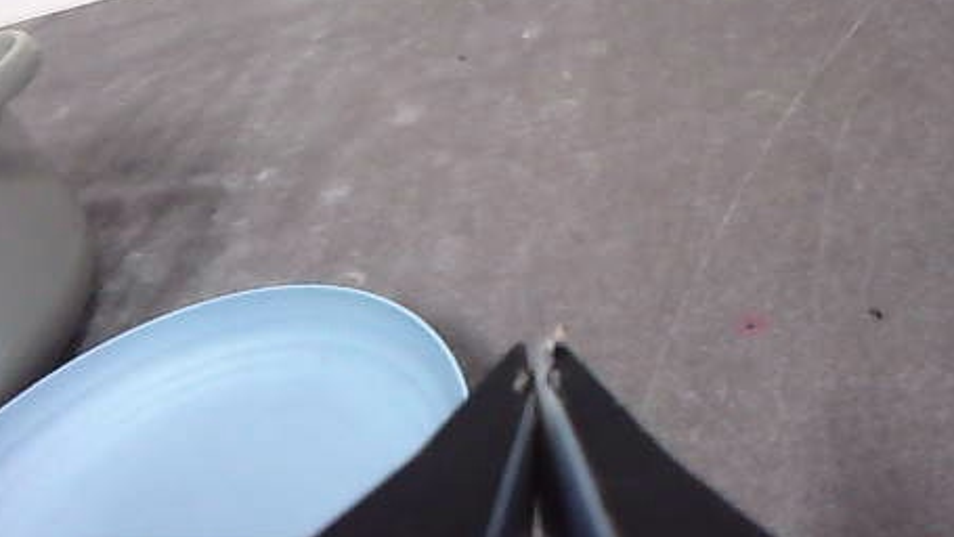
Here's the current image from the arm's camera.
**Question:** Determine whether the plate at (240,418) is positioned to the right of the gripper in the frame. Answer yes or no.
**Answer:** no

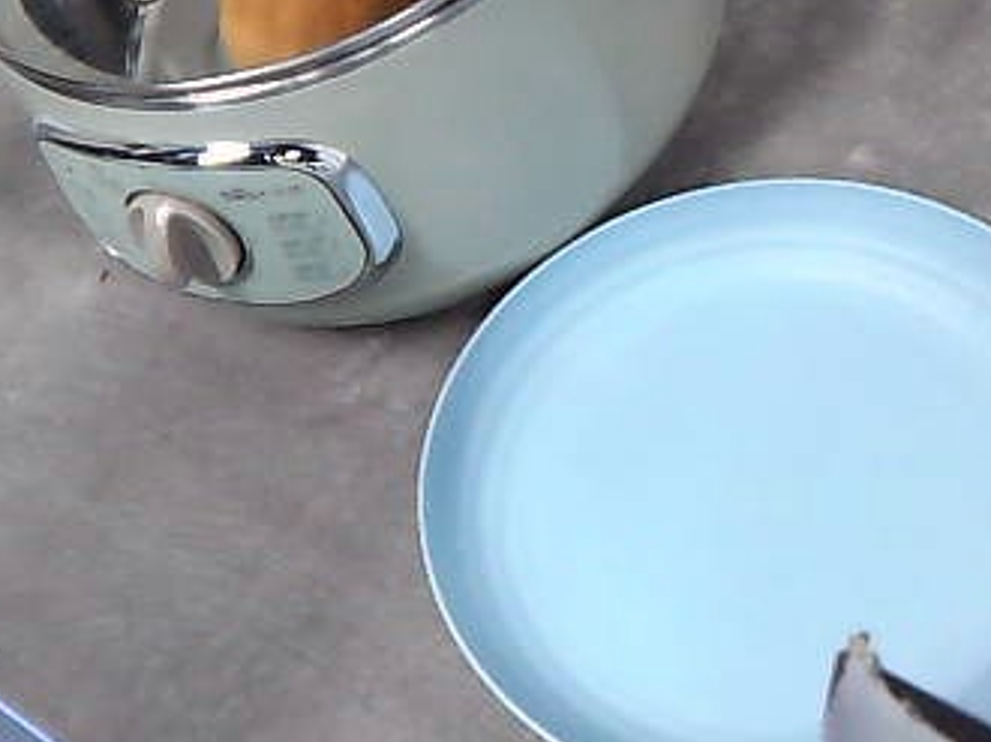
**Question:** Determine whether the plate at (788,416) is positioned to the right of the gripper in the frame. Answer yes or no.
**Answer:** yes

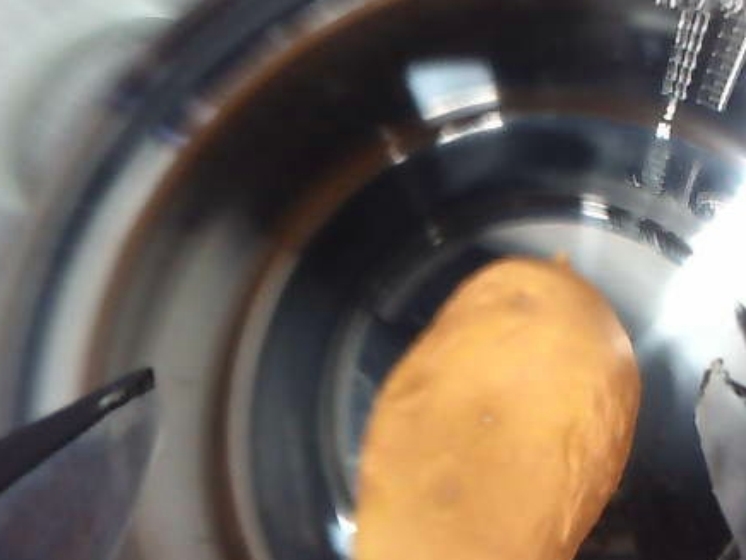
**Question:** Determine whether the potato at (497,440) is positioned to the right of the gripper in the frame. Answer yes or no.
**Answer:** yes

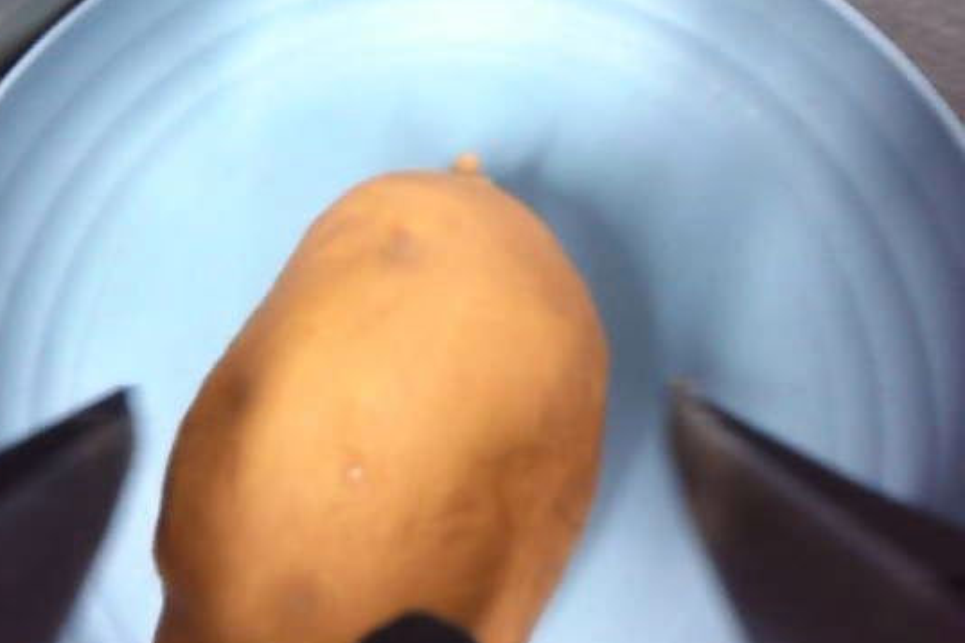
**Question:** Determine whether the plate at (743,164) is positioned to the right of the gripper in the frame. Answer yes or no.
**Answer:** yes

